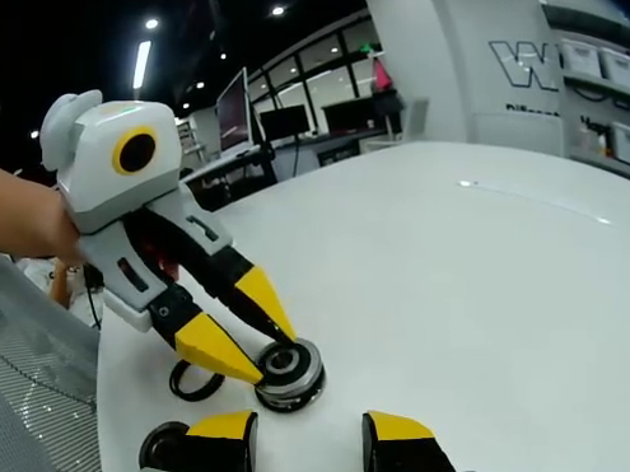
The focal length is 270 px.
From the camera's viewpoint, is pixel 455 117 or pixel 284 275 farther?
pixel 455 117

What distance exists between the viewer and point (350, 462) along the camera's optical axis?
90mm

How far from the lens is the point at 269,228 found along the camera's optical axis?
0.40m

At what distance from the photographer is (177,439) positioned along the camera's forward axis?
0.307 ft

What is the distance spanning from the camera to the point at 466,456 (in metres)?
0.08

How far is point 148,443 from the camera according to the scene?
90mm

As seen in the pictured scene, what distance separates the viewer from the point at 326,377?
0.14 metres

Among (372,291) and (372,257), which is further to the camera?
(372,257)

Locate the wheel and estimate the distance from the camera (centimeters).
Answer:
(290, 369), 12.8 centimeters

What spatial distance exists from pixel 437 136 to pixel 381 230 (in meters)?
2.07

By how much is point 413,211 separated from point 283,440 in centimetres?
30.8

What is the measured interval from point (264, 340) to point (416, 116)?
2.29 m

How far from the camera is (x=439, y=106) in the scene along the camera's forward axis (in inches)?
73.51

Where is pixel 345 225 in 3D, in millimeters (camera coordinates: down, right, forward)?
(-13, 39, 341)

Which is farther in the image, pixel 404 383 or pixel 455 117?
pixel 455 117

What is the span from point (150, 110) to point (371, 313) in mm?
191

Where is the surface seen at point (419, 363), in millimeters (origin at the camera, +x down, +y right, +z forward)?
(72, 62, 135)

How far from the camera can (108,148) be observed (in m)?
0.10
